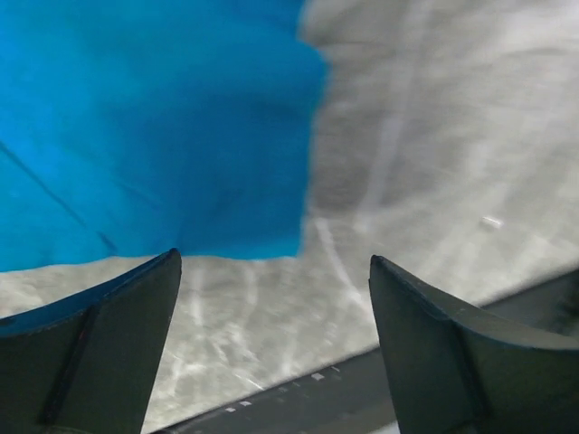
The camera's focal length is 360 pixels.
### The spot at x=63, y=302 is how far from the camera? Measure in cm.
9.1

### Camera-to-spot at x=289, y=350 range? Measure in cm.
22.1

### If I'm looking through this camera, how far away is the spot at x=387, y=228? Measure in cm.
18.2

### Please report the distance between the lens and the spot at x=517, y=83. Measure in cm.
15.3

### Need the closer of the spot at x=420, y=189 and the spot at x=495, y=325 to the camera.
spot at x=495, y=325

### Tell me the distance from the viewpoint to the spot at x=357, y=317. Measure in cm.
21.9

